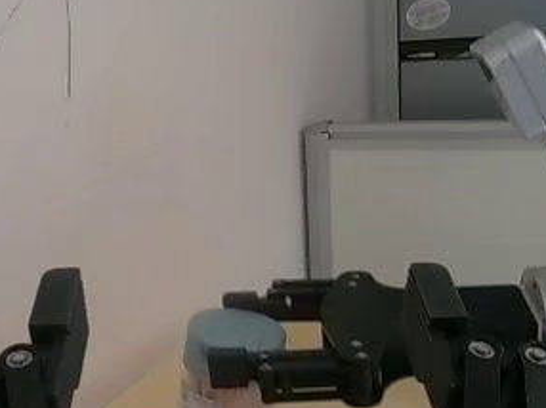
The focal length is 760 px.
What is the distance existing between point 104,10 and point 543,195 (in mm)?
546

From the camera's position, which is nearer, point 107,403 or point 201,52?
point 107,403

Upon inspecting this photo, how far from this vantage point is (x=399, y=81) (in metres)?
1.208

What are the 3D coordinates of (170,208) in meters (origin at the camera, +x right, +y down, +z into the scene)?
(-0.096, 0.005, 0.706)

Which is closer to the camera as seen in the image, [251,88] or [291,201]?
[251,88]

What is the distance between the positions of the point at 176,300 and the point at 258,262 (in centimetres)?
17.4

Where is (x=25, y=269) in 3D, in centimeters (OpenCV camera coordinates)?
(-18.0, 4.8, 53.9)

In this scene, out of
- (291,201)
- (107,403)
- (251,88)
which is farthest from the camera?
(291,201)

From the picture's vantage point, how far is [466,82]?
1.172 m

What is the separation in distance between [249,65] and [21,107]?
13.68 inches

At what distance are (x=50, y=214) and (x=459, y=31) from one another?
79.3cm

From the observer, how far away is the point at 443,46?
1.171 metres

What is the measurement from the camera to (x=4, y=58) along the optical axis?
51.4 centimetres

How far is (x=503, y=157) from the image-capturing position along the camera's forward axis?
2.917ft

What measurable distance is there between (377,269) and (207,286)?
0.942ft

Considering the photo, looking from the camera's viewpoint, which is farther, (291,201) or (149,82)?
(291,201)

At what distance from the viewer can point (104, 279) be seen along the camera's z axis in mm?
621

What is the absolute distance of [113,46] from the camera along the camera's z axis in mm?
619

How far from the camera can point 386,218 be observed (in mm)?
956

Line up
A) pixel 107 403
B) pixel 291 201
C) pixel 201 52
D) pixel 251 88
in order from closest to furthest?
pixel 107 403 → pixel 201 52 → pixel 251 88 → pixel 291 201

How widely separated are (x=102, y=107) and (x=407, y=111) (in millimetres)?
705

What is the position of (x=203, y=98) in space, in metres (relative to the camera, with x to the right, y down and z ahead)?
(-0.070, -0.105, 0.750)

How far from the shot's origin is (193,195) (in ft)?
2.427
